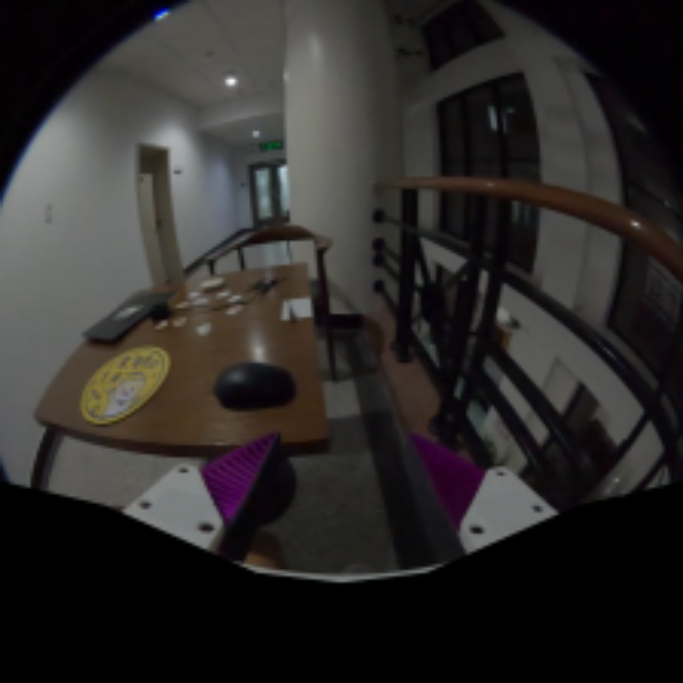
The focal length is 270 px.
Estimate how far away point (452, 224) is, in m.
5.065
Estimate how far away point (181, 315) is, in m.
0.579
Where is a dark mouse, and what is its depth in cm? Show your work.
Location: (257, 385)
Edge pixels: (254, 364), (254, 410)
Size in pixels = 410 − 364 = 46 px
Physical size ≈ 5.9 cm
Depth = focal length × physical size / size in pixels = 270 × 5.9 / 46 = 34.6 cm
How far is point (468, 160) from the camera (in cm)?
394.6
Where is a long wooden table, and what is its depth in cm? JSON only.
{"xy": [184, 391], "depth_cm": 34.6}
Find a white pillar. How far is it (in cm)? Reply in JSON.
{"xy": [330, 138], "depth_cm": 128.3}
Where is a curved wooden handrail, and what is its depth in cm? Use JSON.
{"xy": [507, 190], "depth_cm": 36.3}
